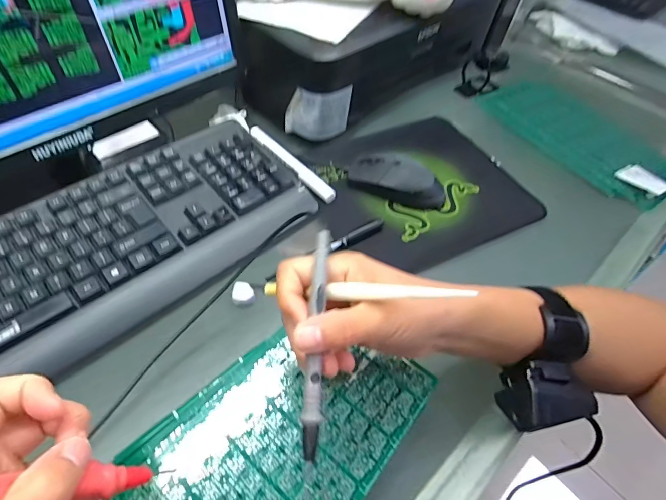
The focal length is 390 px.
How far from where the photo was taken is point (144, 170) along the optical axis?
15.24 inches

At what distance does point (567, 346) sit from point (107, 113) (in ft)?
1.466

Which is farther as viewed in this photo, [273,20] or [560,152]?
[560,152]

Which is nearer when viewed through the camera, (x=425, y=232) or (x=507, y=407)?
(x=507, y=407)

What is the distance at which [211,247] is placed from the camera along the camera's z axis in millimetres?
366

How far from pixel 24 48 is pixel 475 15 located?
22.95 inches

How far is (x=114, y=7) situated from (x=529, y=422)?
466 millimetres

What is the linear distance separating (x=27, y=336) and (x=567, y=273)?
50.4 cm

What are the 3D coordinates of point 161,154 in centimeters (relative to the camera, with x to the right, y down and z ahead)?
(-18.5, -10.3, 40.4)

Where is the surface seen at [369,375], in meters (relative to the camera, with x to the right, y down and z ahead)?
(0.028, 0.098, 0.307)

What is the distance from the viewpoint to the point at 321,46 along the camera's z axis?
0.420m

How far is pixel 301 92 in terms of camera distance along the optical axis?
17.43 inches

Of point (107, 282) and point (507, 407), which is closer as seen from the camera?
point (507, 407)

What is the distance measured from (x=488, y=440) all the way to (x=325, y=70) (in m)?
0.383

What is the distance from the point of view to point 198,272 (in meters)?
0.360

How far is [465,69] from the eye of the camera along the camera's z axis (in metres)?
0.610

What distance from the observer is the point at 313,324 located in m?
0.213

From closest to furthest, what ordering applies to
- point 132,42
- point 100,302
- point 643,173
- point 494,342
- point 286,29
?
point 494,342
point 100,302
point 132,42
point 286,29
point 643,173

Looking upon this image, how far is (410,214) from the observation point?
44.4 centimetres

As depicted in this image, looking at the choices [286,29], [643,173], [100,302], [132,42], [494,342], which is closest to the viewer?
[494,342]

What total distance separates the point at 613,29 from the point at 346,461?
36.76 inches

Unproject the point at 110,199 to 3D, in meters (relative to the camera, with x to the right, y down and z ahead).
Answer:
(-0.216, -0.049, 0.360)

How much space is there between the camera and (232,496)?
0.248 metres
